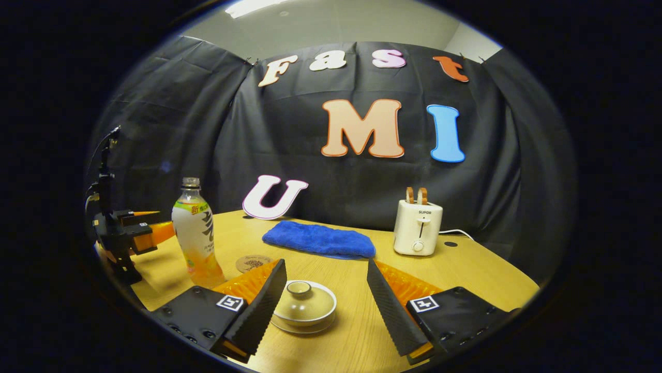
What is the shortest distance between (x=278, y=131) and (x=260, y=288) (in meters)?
0.956

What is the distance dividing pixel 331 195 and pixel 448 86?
95.9cm

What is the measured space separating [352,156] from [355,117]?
0.227 metres

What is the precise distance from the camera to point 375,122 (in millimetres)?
718

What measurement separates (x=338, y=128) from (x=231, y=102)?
3.129 feet

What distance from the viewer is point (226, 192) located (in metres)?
0.983

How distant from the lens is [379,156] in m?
0.721

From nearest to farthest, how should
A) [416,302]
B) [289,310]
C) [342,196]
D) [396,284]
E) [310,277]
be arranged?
1. [416,302]
2. [396,284]
3. [289,310]
4. [310,277]
5. [342,196]

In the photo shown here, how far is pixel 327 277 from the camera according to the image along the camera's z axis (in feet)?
1.021

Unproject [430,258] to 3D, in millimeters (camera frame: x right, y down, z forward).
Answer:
(288, 224, 390)

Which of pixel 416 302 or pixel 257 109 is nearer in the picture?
pixel 416 302

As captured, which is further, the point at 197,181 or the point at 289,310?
the point at 197,181

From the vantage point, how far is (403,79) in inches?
25.97

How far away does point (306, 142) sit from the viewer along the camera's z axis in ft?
2.707

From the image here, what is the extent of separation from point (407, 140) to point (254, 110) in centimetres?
97.2

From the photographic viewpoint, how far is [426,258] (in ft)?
1.293

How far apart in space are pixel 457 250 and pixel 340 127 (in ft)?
2.589

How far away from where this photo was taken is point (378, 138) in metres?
0.717

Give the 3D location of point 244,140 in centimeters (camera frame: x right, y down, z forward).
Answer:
(-57.5, -37.3, 94.3)

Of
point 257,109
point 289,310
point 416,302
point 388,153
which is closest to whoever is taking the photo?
point 416,302

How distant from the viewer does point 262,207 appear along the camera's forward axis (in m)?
0.799

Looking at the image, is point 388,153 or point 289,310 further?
point 388,153

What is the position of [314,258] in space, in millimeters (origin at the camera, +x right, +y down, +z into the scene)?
(-45, 202, 401)
